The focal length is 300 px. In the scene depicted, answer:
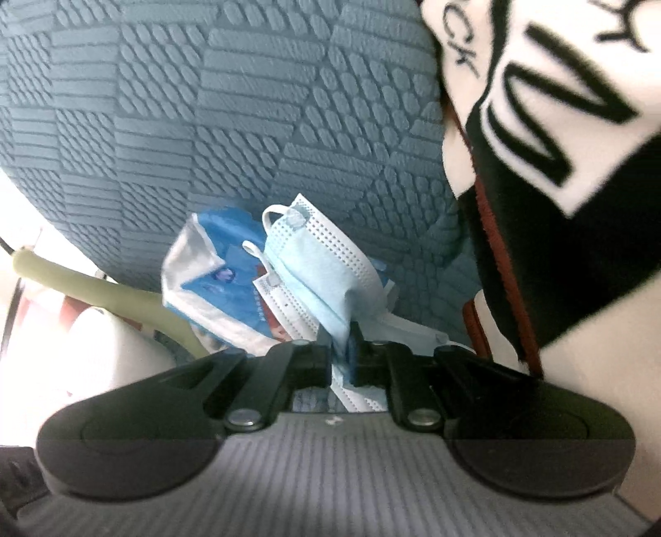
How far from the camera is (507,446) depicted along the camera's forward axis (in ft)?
0.143

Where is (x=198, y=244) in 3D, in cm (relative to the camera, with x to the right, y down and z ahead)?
(-8.1, -0.7, 17.1)

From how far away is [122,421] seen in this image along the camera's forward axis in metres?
0.046

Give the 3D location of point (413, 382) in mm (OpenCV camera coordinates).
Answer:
(20, 32, 71)

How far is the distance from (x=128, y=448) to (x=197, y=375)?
34 millimetres

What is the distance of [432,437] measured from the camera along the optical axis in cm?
5.1

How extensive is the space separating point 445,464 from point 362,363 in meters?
0.051

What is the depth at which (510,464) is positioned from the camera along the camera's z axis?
0.039 metres

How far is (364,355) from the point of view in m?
0.096

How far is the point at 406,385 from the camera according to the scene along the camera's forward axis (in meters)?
0.070

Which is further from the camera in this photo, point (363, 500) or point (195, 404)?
point (195, 404)

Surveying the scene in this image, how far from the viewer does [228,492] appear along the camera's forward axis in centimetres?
3.6

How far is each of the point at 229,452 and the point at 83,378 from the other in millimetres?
300

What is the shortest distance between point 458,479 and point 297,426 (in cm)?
3.3

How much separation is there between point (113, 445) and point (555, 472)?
0.264 ft

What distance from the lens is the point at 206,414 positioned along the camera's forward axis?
0.183 ft

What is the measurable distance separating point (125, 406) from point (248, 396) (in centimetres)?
3.0

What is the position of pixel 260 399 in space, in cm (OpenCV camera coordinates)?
(-1.7, 3.3, 6.4)

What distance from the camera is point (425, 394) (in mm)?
65
